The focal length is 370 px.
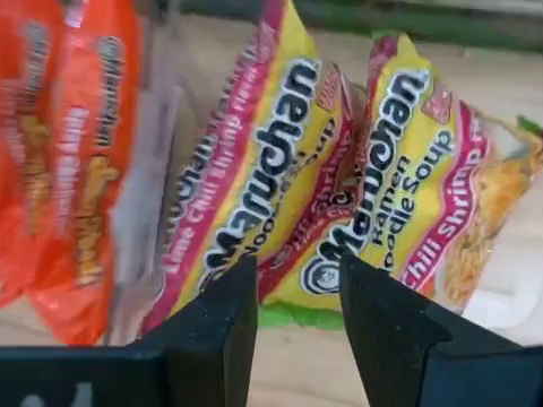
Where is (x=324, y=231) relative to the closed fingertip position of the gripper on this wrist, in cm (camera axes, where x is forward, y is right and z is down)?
(3.4, 1.0, -0.9)

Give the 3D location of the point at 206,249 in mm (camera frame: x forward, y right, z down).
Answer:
(133, -23, 16)

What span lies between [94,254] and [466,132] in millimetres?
158

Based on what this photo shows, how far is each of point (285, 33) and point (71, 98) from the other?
7.8 cm

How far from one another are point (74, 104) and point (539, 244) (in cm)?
24.5

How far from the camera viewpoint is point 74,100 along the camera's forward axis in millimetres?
130

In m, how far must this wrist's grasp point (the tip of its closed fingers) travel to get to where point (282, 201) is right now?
0.034

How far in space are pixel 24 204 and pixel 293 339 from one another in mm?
168

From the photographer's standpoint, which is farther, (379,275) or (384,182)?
(384,182)

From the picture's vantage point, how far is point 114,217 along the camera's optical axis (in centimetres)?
13.8

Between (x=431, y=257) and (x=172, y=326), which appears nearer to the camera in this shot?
(x=172, y=326)

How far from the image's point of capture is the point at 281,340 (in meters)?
0.237

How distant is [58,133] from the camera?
13.2 cm

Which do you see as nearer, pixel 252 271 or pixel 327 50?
pixel 252 271

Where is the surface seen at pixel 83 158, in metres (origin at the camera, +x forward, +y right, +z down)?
(0.134, -0.069, -0.016)

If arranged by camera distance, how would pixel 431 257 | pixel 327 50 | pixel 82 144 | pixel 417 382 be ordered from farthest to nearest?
pixel 327 50 > pixel 431 257 > pixel 82 144 > pixel 417 382

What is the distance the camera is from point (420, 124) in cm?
14.8

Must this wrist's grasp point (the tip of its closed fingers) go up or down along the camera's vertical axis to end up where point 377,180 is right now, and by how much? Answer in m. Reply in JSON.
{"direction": "up", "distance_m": 0.028}

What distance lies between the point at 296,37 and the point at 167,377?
0.388ft

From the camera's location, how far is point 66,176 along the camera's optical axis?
0.443 feet

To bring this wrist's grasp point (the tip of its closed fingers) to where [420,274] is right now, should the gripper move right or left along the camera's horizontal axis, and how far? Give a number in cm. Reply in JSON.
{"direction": "right", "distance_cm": 5.2}

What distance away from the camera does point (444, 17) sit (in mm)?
200

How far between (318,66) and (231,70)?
0.119 m

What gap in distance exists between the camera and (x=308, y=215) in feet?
0.487

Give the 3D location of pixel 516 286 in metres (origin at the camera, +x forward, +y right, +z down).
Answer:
(0.214, 0.143, 0.049)

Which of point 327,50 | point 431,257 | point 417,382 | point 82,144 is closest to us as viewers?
point 417,382

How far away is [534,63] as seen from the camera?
0.680ft
